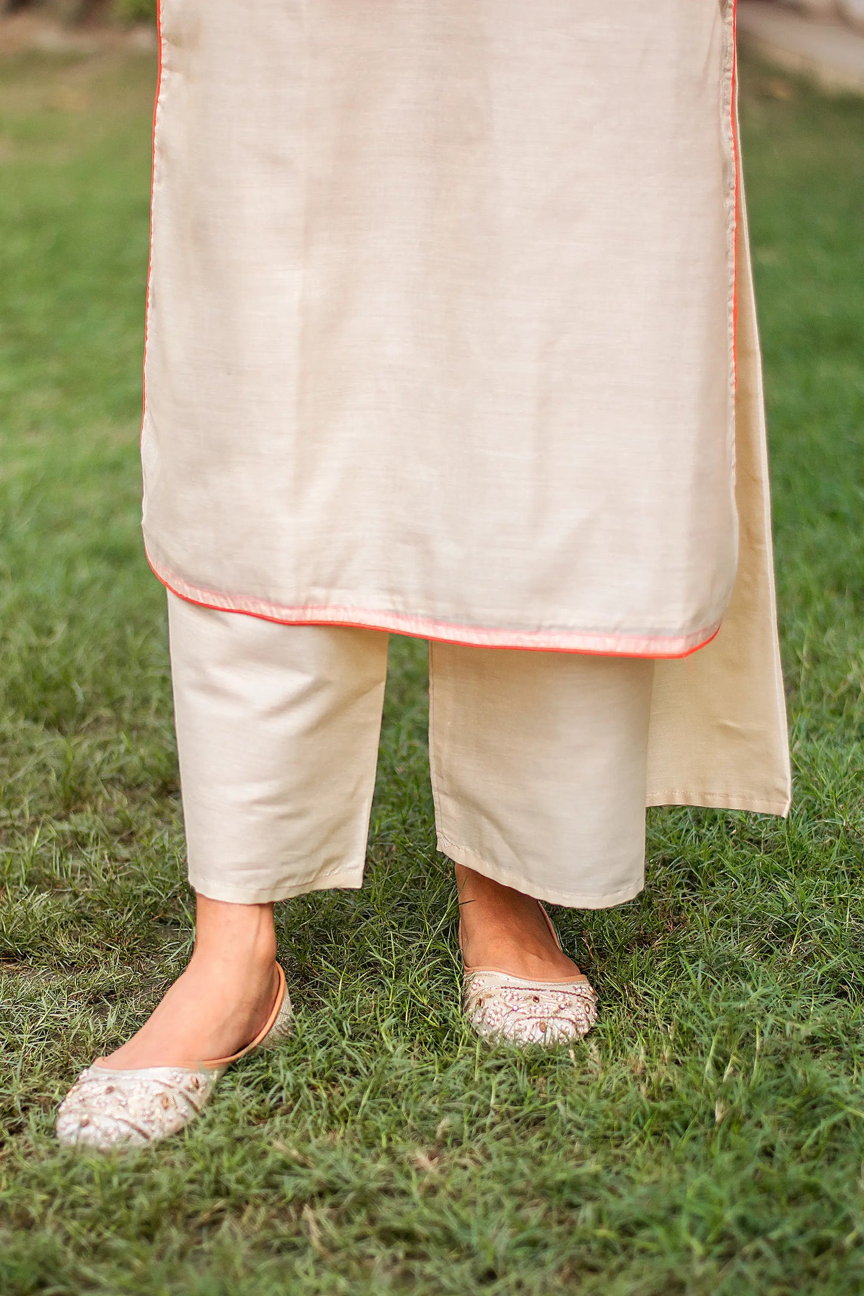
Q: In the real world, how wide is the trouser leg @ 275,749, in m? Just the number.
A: 0.156
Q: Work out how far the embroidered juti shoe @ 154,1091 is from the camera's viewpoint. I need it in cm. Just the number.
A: 154.3
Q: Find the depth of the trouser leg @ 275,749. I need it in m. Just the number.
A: 1.546
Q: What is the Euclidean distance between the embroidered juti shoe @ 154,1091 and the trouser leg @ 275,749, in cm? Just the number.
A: 28.3
